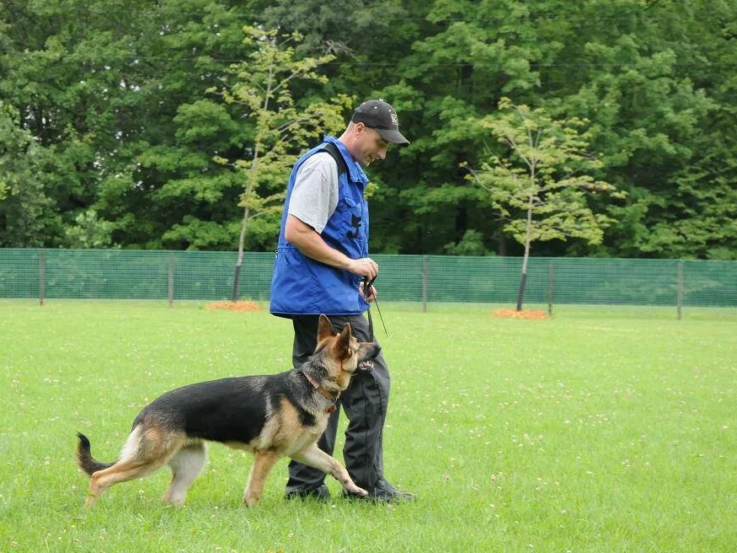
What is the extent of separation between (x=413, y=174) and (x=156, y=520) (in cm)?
3816

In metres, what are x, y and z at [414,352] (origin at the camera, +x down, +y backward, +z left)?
(1.24, -14.80, -0.75)

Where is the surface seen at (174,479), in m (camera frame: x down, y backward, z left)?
(1.20, -5.33, 1.14)

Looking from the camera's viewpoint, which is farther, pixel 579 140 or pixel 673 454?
pixel 579 140

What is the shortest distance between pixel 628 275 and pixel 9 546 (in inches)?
1060

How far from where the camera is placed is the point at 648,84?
3858cm

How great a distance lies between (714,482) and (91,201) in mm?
37474

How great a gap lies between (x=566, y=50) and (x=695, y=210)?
30.2 ft

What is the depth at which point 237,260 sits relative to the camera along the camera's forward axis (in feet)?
95.0

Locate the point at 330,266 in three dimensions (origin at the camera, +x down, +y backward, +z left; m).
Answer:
(-0.06, -5.49, 0.23)

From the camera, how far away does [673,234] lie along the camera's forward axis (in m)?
37.9

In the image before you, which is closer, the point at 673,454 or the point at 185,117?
the point at 673,454

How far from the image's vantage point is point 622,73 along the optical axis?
39000 mm

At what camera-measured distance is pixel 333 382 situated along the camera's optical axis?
5.42m

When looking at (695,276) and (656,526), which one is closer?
(656,526)

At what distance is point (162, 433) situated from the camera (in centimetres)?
507

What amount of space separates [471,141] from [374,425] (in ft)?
115

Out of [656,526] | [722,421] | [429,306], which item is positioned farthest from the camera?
[429,306]

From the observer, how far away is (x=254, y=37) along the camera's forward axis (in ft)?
125

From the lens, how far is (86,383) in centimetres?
1021

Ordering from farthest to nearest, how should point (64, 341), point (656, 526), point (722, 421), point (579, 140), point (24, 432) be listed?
1. point (579, 140)
2. point (64, 341)
3. point (722, 421)
4. point (24, 432)
5. point (656, 526)

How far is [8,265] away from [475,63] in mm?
20437

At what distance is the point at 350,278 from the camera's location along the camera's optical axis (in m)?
5.66
